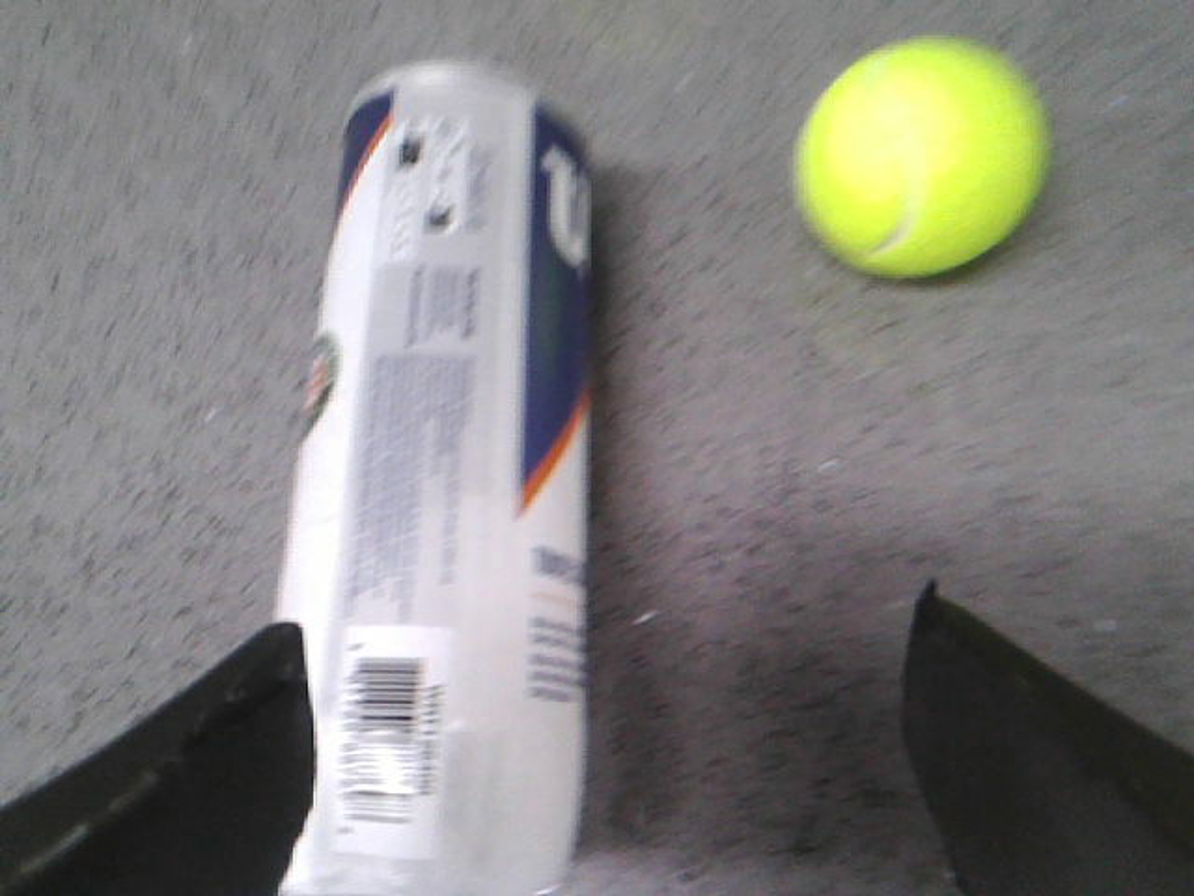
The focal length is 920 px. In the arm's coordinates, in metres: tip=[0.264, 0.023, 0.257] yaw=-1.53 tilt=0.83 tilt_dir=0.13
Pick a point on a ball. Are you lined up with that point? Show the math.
Ball: at (918, 157)
Going straight down, the gripper lands at: (671, 792)
Gap right in the picture ~ 0.077 m
Gap up in the picture ~ 0.149 m
Picture right, in the arm's axes = (cos(yaw), sin(yaw)) = (cos(-1.53), sin(-1.53)) = (0.041, -0.999)
Picture up, in the arm's axes = (-sin(yaw), cos(yaw)) = (0.999, 0.041)
Move = gap right * picture right + gap up * picture up = 0.077 * (0.041, -0.999) + 0.149 * (0.999, 0.041) = (0.152, -0.071) m
New position = tip + move = (0.264, 0.023) + (0.152, -0.071) = (0.416, -0.048) m
Distance to move = sqrt(0.152**2 + (-0.071)**2) = 0.168 m
Lined up (within 0.02 m)? 0.168 >= 0.02, so no
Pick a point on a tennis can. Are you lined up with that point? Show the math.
Tennis can: at (448, 488)
Going straight down, the gripper lands at: (671, 792)
Gap right in the picture ~ -0.045 m
Gap up in the picture ~ 0.059 m
Picture right, in the arm's axes = (cos(yaw), sin(yaw)) = (cos(-1.53), sin(-1.53)) = (0.041, -0.999)
Picture up, in the arm's axes = (-sin(yaw), cos(yaw)) = (0.999, 0.041)
Move = gap right * picture right + gap up * picture up = -0.045 * (0.041, -0.999) + 0.059 * (0.999, 0.041) = (0.057, 0.047) m
New position = tip + move = (0.264, 0.023) + (0.057, 0.047) = (0.321, 0.070) m
Distance to move = sqrt(0.057**2 + 0.047**2) = 0.074 m
Lined up (within 0.02 m)? 0.074 >= 0.02, so no
